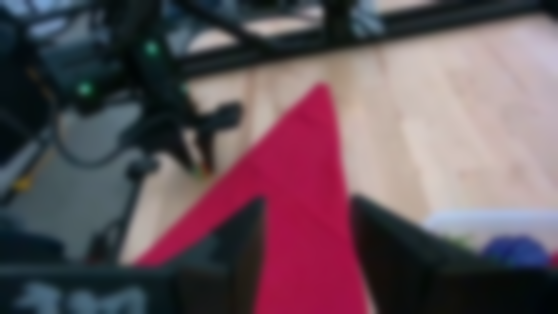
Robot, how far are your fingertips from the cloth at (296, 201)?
About 275 millimetres.
